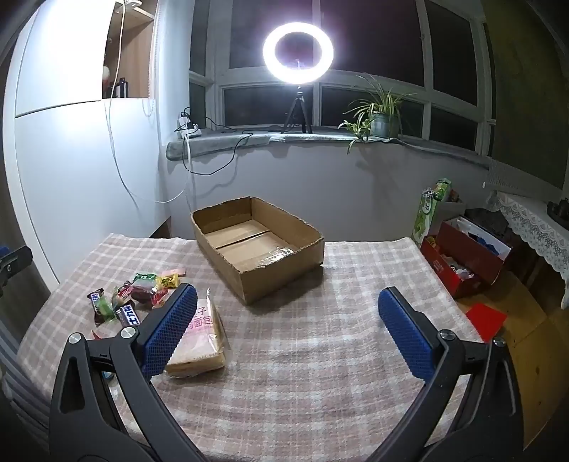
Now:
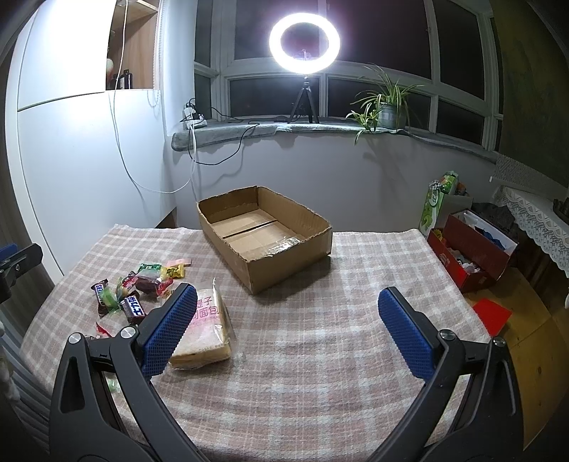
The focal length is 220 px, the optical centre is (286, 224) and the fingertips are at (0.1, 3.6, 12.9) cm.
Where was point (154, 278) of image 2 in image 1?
[149, 287]
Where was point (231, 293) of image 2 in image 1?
[224, 303]
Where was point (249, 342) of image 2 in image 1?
[242, 351]
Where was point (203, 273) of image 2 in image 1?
[197, 284]
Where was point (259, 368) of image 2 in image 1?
[253, 376]
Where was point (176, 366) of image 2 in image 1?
[171, 375]
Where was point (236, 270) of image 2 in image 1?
[230, 281]
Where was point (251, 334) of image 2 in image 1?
[244, 343]
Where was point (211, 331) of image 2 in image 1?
[206, 340]
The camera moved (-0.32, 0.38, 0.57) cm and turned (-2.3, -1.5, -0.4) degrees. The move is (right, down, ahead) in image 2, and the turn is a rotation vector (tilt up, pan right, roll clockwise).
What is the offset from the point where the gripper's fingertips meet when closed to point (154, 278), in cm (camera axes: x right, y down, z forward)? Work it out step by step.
Same point in image 1: (149, 287)
Lens distortion: too large to triangulate
Depth by eye ≈ 28.9 cm
Right of the camera ≈ -20.3 cm
Down from the camera ≈ 8.3 cm
From the fingertips = (right, down, depth) − fingertips = (-20.3, 8.3, 28.9) − (0.1, 3.6, 12.9) = (-20.4, 4.7, 16.0) cm
Between the fingers? no
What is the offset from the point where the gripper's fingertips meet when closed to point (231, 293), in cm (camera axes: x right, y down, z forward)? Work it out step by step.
Same point in image 1: (224, 303)
Lens distortion: small
Without the rotation = (224, 303) rotated by (2.3, 1.5, 0.4) degrees = (230, 292)
Disparity in x = 230 − 231 = -1 px, too small to triangulate
Depth by eye ≈ 31.3 cm
Right of the camera ≈ -8.3 cm
Down from the camera ≈ 10.4 cm
From the fingertips = (right, down, depth) − fingertips = (-8.3, 10.4, 31.3) − (0.1, 3.6, 12.9) = (-8.4, 6.8, 18.4) cm
Between the fingers? no
